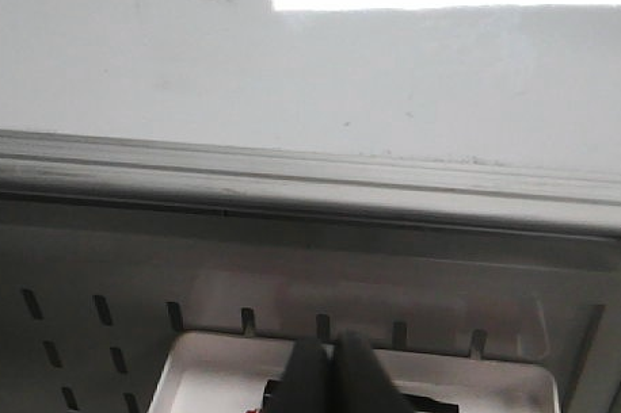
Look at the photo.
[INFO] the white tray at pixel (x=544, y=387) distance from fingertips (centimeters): 26.6
